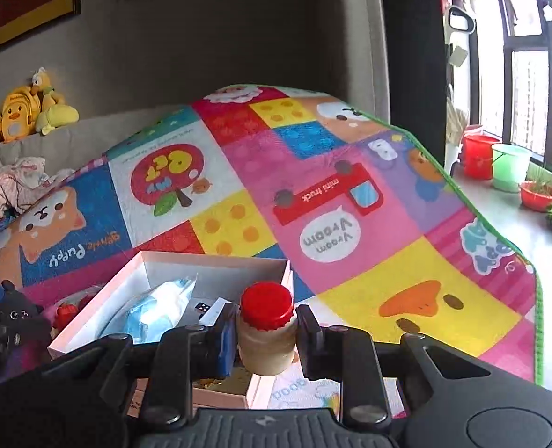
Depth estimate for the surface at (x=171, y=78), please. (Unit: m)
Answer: 1.245 m
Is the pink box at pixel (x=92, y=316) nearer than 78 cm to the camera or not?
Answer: yes
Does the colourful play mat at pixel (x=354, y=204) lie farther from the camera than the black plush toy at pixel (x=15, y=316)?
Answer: yes
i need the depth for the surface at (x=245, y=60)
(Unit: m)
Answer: 1.214 m
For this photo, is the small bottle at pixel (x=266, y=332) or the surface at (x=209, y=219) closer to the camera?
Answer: the small bottle at pixel (x=266, y=332)
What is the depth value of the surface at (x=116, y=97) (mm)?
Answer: 1275 mm
